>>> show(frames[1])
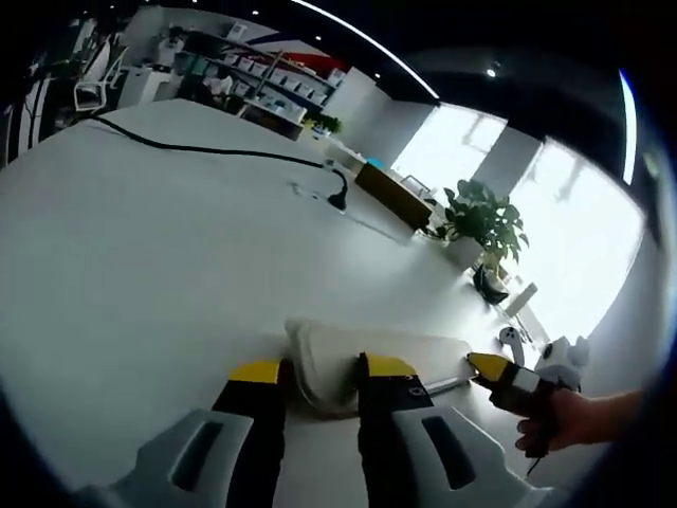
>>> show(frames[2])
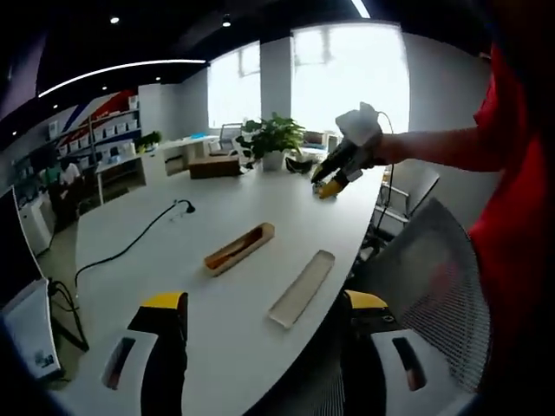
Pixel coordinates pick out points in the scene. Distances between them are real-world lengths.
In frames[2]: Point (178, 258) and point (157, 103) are 225.4 in apart.
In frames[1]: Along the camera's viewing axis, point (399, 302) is 11.0 in out.
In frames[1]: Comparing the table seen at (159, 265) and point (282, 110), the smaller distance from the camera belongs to the table seen at (159, 265).
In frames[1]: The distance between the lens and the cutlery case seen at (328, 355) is 4.3 in.
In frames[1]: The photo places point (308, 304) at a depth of 7.2 in.
